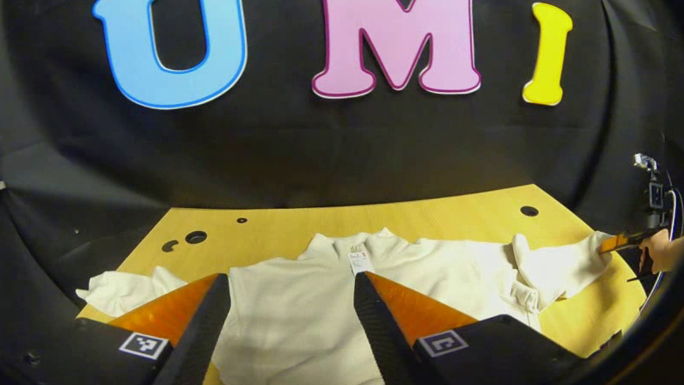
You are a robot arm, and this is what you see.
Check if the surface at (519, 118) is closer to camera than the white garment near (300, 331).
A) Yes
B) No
B)
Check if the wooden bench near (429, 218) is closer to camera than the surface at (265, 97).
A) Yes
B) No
B)
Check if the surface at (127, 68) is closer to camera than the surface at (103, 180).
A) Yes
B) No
A)
